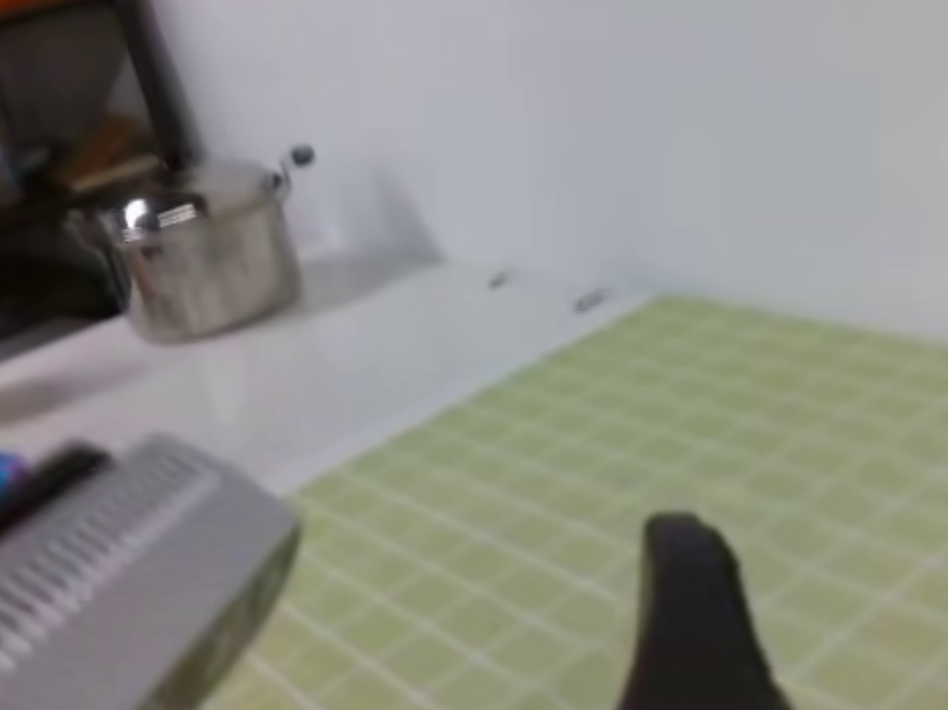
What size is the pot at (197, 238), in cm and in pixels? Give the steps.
True size ≈ 18.8 cm
Edges: (112, 275), (286, 226)
Apparent size = √((286 - 112)² + (275 - 226)²) = 181 px
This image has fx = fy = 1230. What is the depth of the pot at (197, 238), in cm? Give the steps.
Depth = focal length × true size / apparent size = 1230 × 18.8 / 181 = 127.8 cm
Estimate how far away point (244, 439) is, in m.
1.001
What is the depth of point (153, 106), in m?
1.795
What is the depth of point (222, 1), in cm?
155.7
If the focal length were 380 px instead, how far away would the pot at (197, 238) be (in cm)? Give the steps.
Depth = focal length × true size / apparent size = 380 × 18.8 / 181 = 39.5 cm
